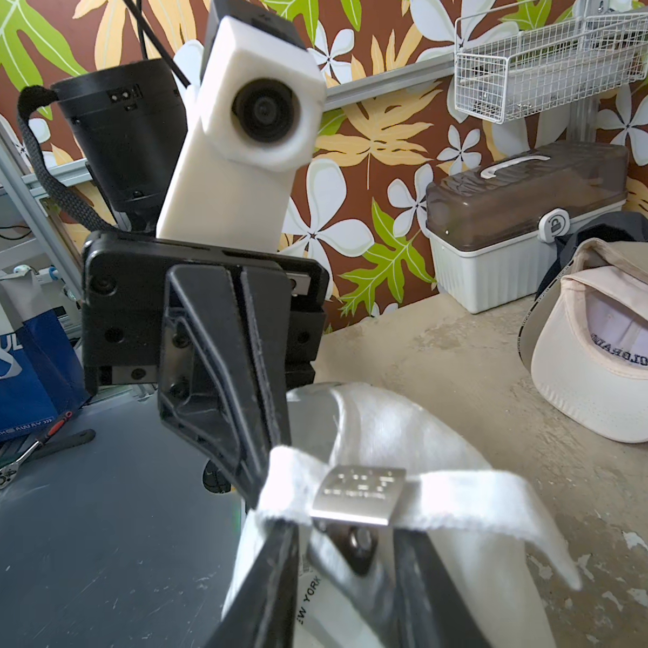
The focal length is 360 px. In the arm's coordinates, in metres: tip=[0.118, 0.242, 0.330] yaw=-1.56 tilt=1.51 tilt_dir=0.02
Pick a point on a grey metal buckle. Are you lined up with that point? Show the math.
Grey metal buckle: at (360, 491)
Spot straight below the gripper: (344, 530)
Offset right in the image ≈ 0.007 m
Offset up in the image ≈ -0.002 m
Image right, in the arm's axes = (cos(yaw), sin(yaw)) = (cos(-1.56), sin(-1.56)) = (0.011, -1.000)
Image up, in the arm's axes = (-sin(yaw), cos(yaw)) = (1.000, 0.011)
Move = offset right × image right + offset up × image up = 0.007 × (0.011, -1.000) + (-0.002) × (1.000, 0.011) = (-0.002, -0.007) m
Goal = tip + move = (0.118, 0.242) + (-0.002, -0.007) = (0.116, 0.235) m
Distance to move = √((-0.002)² + (-0.007)²) = 0.007 m
Lined up (within 0.02 m)? 0.007 < 0.02, so yes
